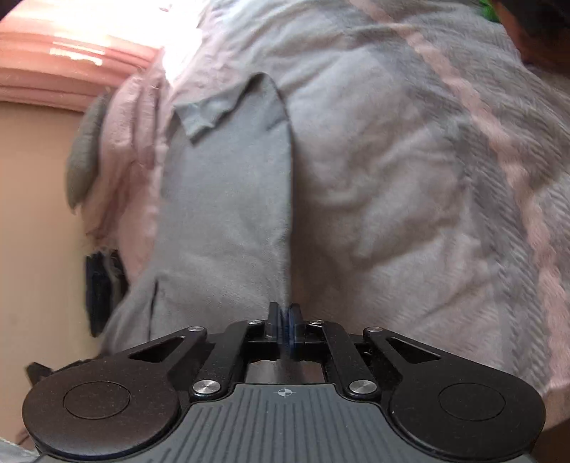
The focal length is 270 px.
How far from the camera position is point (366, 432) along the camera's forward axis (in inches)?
1.67

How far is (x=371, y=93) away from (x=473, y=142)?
12.8 centimetres

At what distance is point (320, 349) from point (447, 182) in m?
0.21

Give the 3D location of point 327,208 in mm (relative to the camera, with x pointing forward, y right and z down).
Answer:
(286, 44, -41)

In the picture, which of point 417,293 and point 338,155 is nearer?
point 417,293

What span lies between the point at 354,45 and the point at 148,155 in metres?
0.74

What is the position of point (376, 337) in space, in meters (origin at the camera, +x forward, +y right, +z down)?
(0.085, 0.031, 0.031)

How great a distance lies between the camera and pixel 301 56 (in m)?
0.35

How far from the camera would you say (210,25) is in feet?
1.89

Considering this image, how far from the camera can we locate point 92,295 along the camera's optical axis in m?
0.86

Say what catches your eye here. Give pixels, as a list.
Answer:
- floor (39, 249)

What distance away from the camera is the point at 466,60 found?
7.34 inches

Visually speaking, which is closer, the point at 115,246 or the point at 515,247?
the point at 515,247

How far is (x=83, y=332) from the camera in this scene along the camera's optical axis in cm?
99.5

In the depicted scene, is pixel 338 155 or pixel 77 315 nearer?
pixel 338 155

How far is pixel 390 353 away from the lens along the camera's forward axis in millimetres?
72

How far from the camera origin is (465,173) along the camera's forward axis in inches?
8.08

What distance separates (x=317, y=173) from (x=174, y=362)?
26.4 centimetres
